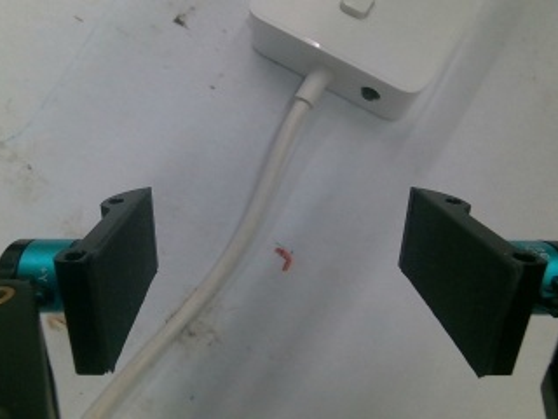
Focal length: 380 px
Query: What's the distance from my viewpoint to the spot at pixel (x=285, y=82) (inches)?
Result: About 7.5 inches.
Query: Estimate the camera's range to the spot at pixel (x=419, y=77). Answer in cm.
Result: About 16.0 centimeters.
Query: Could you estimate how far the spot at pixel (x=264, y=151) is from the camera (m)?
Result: About 0.185 meters.
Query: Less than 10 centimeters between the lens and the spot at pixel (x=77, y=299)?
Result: Yes.
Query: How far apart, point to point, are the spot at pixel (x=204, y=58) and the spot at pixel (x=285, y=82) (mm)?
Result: About 44 millimeters.
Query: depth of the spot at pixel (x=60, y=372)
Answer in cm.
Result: About 17.1 centimeters.
